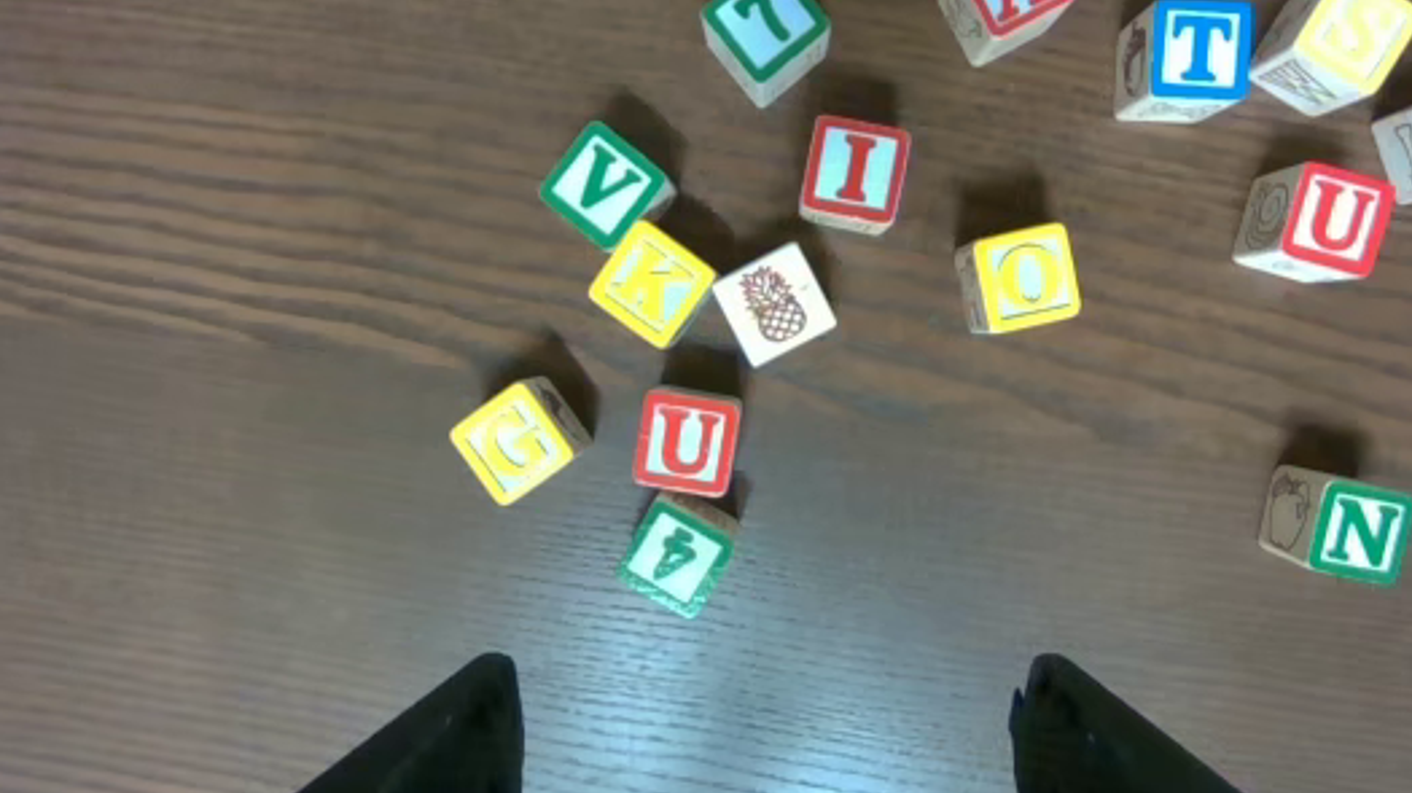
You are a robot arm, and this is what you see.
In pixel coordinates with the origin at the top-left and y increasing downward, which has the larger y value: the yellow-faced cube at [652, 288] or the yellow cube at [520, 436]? the yellow cube
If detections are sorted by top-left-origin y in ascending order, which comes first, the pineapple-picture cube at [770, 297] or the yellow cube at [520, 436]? the pineapple-picture cube
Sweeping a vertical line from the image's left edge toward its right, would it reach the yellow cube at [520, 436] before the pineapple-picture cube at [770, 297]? yes
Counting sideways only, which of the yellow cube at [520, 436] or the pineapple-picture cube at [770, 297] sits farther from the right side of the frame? the yellow cube
